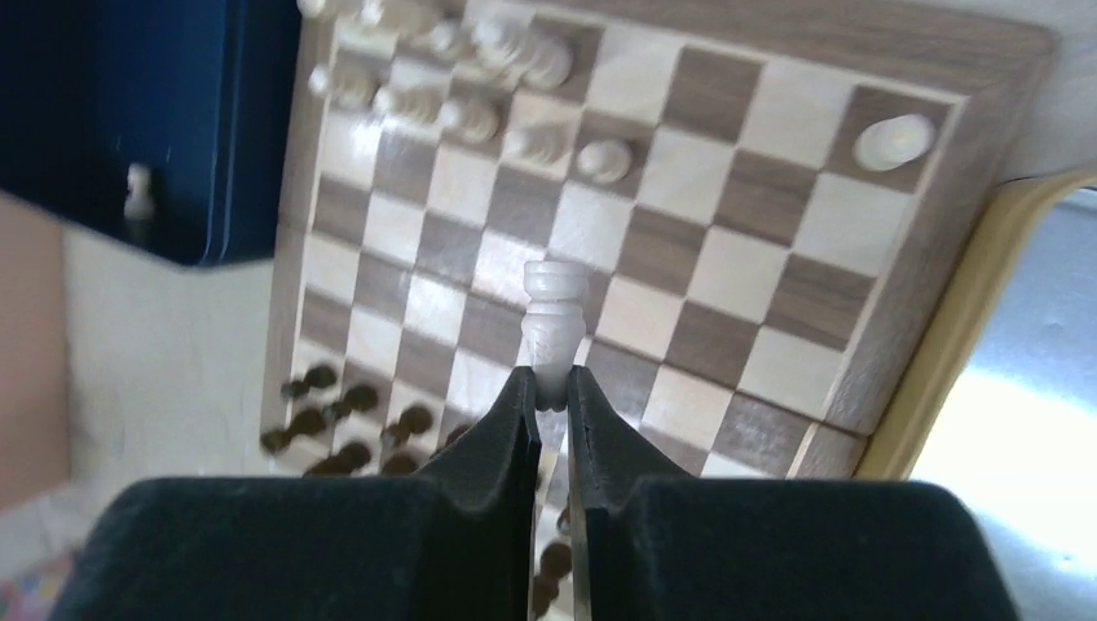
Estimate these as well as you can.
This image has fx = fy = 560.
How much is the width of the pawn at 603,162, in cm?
approximately 2.1 centimetres
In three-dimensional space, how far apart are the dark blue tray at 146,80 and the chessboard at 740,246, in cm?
approximately 35.5 centimetres
